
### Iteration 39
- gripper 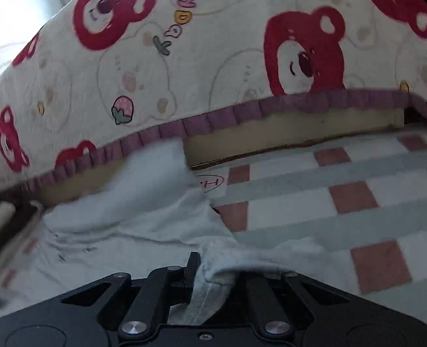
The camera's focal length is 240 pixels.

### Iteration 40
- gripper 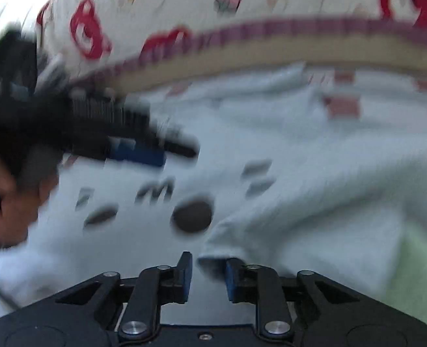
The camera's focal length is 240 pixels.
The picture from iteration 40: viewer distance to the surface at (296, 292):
7.9 centimetres
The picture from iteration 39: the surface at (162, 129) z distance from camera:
56.5 centimetres
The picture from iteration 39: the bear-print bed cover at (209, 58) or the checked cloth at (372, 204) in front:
The checked cloth
